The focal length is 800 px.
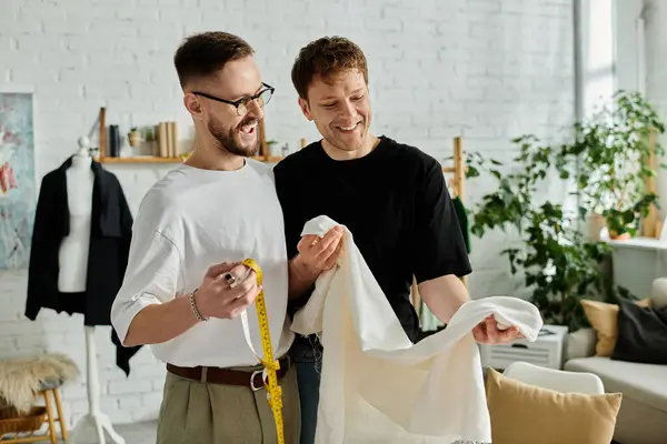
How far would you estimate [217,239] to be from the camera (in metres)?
1.71

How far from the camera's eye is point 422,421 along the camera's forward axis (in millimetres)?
1698

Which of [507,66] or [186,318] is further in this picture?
[507,66]

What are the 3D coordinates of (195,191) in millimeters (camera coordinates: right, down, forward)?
(-299, -66, 1724)

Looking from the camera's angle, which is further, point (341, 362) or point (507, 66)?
point (507, 66)

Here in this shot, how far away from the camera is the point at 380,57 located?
5590 mm

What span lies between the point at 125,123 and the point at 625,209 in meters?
3.65

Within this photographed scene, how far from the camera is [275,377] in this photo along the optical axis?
1705 millimetres

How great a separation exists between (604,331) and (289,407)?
3.63 meters

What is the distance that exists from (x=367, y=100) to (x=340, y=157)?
153 millimetres

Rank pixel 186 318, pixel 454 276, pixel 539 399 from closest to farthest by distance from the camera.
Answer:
pixel 186 318, pixel 454 276, pixel 539 399

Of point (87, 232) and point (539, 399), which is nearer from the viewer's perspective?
point (539, 399)

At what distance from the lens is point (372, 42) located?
5570 mm

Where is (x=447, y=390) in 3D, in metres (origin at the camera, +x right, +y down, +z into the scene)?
(0.24, 0.36, 1.69)

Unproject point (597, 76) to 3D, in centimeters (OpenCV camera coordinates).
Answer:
(203, -112, 612)

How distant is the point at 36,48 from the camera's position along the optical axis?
4855 mm

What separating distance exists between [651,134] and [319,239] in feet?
15.5

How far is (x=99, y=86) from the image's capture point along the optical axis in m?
4.96

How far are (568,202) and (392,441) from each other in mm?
4752

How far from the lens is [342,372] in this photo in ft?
5.77

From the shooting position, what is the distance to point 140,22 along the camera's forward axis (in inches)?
198

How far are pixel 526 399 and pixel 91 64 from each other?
334 cm

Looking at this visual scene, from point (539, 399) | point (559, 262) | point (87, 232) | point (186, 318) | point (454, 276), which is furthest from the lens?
point (559, 262)
